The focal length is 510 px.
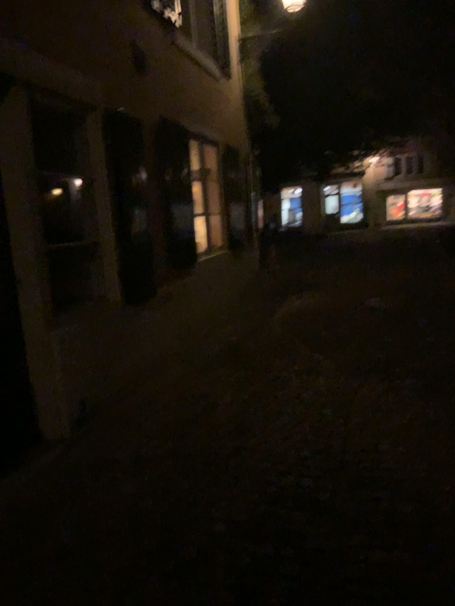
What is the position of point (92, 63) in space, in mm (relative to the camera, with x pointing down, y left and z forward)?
(-1697, 978, 3713)

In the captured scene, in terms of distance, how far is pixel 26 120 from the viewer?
3035 millimetres

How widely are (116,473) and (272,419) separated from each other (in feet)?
3.81

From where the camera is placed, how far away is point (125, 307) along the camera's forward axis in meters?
4.11

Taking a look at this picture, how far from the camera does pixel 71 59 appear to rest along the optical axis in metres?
3.48

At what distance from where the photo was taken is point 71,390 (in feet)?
11.1

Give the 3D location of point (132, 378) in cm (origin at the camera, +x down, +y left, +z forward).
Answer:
(68, 77, 418)

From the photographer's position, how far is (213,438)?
11.0 feet

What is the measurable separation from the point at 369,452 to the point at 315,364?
1.45 meters

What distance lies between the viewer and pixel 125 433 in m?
3.44

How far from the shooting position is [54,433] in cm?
328

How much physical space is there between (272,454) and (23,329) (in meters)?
1.74

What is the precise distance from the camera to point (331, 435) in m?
3.29

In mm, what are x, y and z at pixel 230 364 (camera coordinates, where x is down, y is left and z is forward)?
(613, -31, 4570)

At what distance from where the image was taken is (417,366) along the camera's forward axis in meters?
4.16
